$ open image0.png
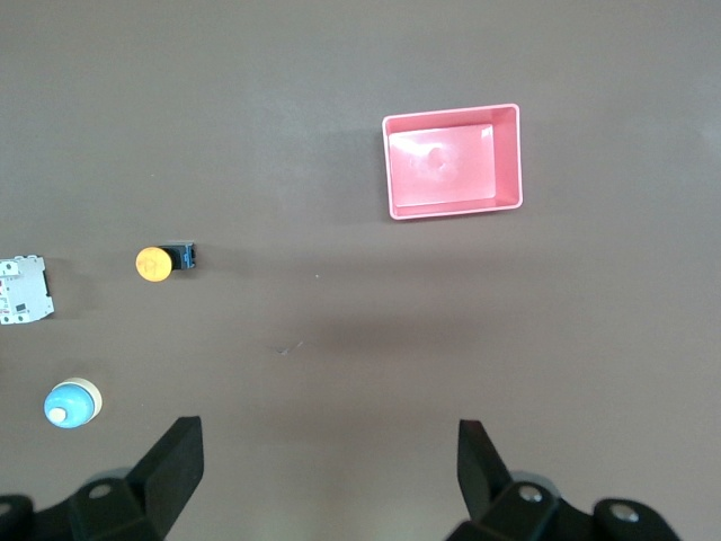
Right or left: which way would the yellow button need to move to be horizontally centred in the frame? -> Right
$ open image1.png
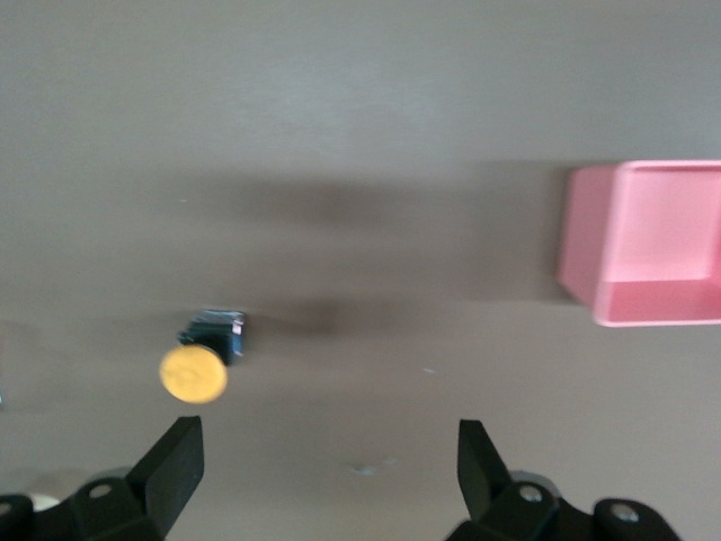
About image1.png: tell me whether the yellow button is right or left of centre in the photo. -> Left
